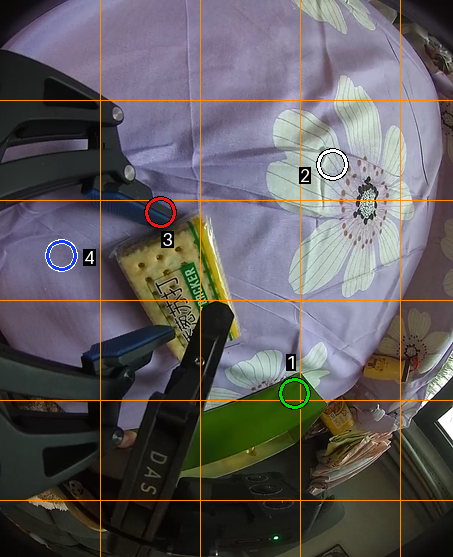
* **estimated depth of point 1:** 26.1 centimetres
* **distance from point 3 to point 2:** 14.3 centimetres
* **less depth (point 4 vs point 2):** Point 4
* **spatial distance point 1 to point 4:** 31.0 centimetres
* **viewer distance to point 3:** 9.9 centimetres
